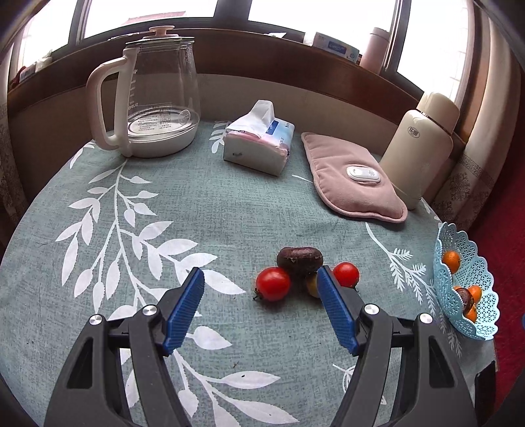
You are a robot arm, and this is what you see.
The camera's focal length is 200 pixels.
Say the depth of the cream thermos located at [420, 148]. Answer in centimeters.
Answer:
About 26.2 cm
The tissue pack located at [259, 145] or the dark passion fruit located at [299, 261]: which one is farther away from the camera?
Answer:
The tissue pack
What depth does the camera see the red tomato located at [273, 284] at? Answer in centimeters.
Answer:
About 15.2 cm
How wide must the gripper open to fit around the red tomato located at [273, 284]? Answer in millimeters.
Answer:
About 28 mm
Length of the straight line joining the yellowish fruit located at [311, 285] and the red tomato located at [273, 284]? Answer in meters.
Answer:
About 0.036 m
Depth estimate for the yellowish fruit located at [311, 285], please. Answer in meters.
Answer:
About 0.164 m
